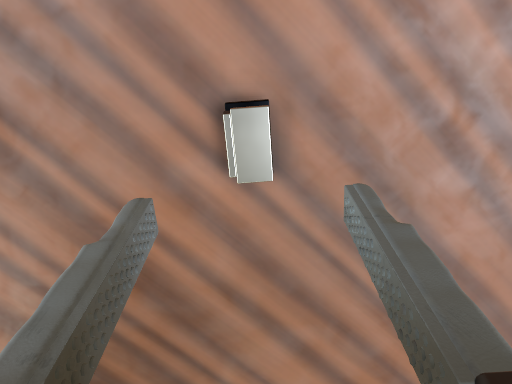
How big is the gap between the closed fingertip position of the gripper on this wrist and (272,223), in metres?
0.18

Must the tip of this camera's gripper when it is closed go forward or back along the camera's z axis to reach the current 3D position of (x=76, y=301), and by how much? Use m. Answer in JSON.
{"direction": "back", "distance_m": 0.066}

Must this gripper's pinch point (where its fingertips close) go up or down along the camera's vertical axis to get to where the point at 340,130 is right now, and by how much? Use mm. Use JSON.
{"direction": "up", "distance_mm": 56}

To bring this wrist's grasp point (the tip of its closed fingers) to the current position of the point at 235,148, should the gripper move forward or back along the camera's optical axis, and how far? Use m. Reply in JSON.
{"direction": "forward", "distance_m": 0.123}

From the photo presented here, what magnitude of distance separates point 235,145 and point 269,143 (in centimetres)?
2.5

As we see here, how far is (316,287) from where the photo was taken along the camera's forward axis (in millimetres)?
369

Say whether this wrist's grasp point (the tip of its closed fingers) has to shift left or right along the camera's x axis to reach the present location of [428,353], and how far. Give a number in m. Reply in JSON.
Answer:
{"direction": "right", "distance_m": 0.041}

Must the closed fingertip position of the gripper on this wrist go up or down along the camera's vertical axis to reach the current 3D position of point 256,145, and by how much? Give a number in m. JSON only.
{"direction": "up", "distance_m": 0.042}

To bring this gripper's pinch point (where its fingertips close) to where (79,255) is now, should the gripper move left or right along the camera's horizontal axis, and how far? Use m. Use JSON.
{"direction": "left", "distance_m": 0.053}

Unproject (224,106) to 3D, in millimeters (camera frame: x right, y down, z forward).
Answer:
(-24, -66, 302)

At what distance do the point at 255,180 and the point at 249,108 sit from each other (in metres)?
0.06

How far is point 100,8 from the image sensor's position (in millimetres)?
275

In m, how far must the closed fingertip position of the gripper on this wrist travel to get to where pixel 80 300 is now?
0.08

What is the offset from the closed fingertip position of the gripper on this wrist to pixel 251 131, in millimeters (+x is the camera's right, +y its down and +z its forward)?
(0, -52, 118)

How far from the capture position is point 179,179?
1.067 feet

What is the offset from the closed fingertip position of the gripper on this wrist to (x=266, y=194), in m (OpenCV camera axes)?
(0.012, -0.005, 0.163)

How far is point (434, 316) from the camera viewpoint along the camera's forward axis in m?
0.09

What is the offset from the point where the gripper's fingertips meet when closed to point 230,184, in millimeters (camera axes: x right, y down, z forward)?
(-19, -13, 159)

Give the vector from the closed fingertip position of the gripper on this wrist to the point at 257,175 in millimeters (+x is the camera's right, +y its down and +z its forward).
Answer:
(4, -20, 131)
